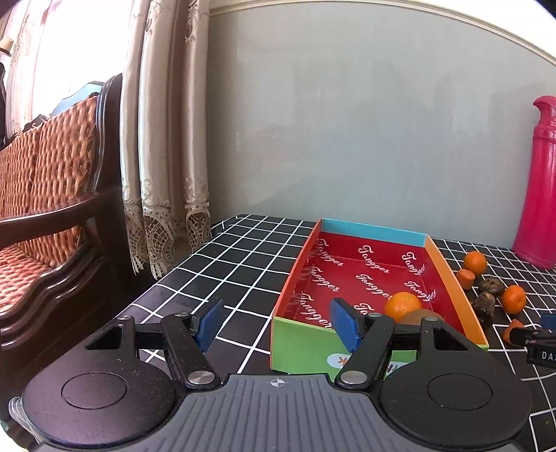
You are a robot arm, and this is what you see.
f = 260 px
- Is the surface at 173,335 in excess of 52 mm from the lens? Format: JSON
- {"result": true}
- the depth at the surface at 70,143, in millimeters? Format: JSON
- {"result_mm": 529}
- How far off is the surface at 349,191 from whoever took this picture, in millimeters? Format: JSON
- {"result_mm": 544}
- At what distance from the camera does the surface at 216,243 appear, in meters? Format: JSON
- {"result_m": 0.421}
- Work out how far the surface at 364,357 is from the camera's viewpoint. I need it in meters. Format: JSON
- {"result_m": 0.069}
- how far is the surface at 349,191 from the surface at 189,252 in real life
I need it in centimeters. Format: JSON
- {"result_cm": 40.8}
